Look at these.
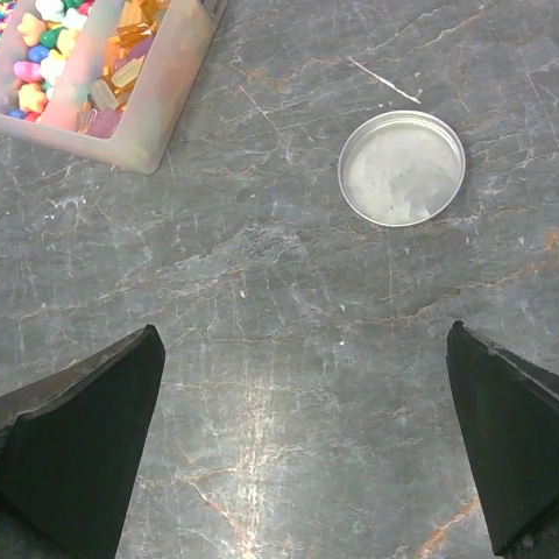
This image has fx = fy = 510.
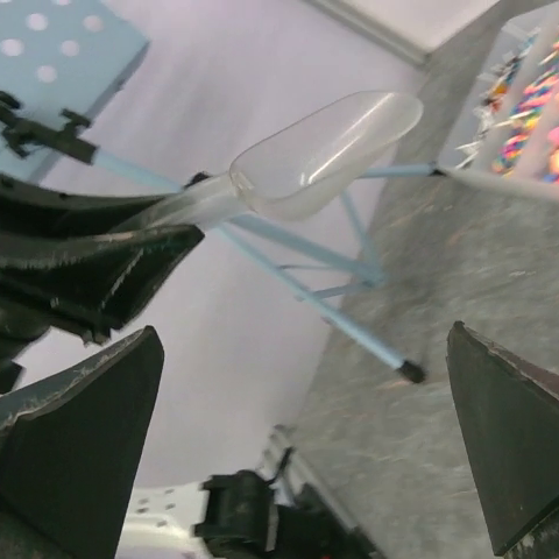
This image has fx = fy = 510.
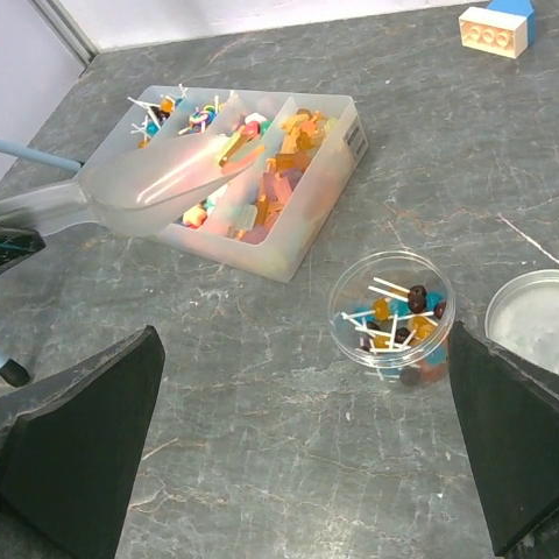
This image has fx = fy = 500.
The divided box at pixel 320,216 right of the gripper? Yes.
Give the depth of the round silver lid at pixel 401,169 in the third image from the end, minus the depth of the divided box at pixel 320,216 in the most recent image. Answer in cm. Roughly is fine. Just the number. -10
